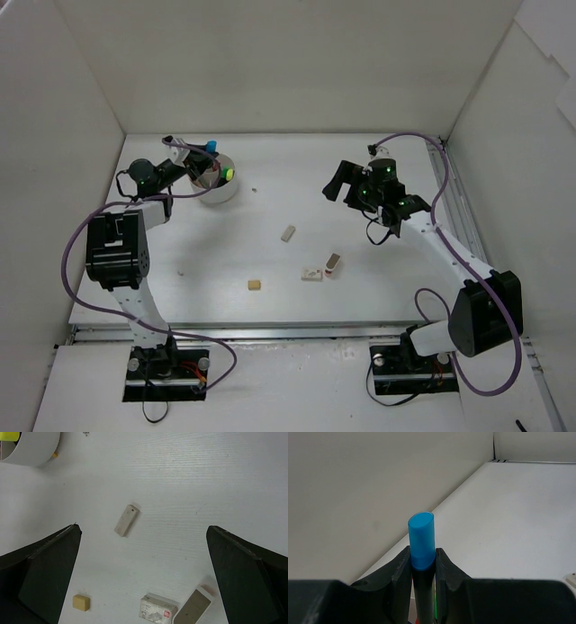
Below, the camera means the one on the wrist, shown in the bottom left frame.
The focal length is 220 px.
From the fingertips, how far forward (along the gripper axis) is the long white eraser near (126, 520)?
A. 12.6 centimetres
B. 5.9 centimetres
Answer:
A. 12.6 centimetres
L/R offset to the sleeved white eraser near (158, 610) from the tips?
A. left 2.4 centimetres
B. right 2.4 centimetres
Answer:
B. right 2.4 centimetres
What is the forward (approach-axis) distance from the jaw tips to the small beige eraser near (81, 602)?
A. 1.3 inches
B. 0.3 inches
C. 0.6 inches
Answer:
A. 1.3 inches
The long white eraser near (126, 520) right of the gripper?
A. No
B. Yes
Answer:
A. No
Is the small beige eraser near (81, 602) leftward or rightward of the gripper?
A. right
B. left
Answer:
B. left
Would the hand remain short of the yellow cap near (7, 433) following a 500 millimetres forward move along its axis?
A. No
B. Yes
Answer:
A. No
